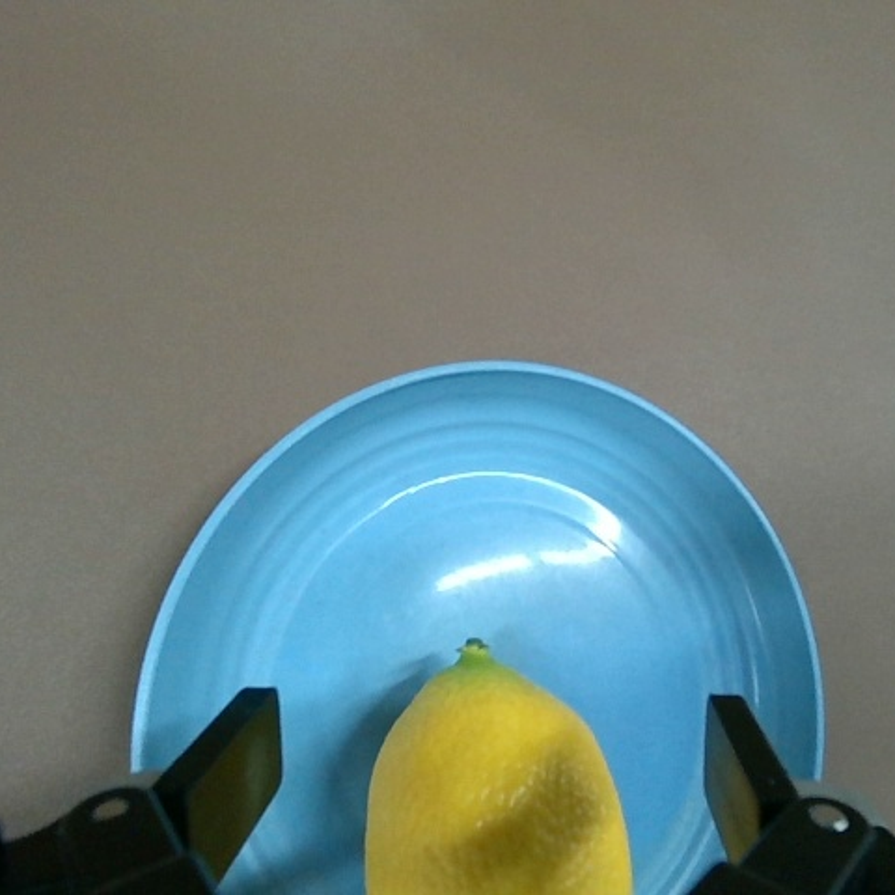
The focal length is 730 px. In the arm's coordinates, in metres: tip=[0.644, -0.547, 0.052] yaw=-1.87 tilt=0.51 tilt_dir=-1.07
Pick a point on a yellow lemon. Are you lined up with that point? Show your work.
Yellow lemon: pixel (496, 784)
Going straight down, the gripper lands at: (493, 728)
Gap right in the image ~ -0.004 m
Gap up in the image ~ -0.010 m
Image right, in the arm's axes = (cos(yaw), sin(yaw)) = (cos(-1.87), sin(-1.87)) = (-0.295, -0.956)
Image up, in the arm's axes = (-sin(yaw), cos(yaw)) = (0.956, -0.295)
Move = gap right * image right + gap up * image up = -0.004 * (-0.295, -0.956) + (-0.010) * (0.956, -0.295) = (-0.008, 0.007) m
Goal = tip + move = (0.644, -0.547) + (-0.008, 0.007) = (0.636, -0.540) m
Length of the move = sqrt((-0.008)**2 + 0.007**2) = 0.011 m
Lined up (within 0.02 m)? 0.011 < 0.02, so yes
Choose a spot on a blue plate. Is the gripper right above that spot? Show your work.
Blue plate: pixel (329, 541)
Going straight down, the gripper lands at: (493, 728)
Gap right in the image ~ -0.035 m
Gap up in the image ~ 0.049 m
Image right, in the arm's axes = (cos(yaw), sin(yaw)) = (cos(-1.87), sin(-1.87)) = (-0.295, -0.956)
Image up, in the arm's axes = (-sin(yaw), cos(yaw)) = (0.956, -0.295)
Move = gap right * image right + gap up * image up = -0.035 * (-0.295, -0.956) + 0.049 * (0.956, -0.295) = (0.057, 0.019) m
Goal = tip + move = (0.644, -0.547) + (0.057, 0.019) = (0.701, -0.528) m
Length of the move = sqrt(0.057**2 + 0.019**2) = 0.060 m
Lined up (within 0.02 m)? 0.060 >= 0.02, so no
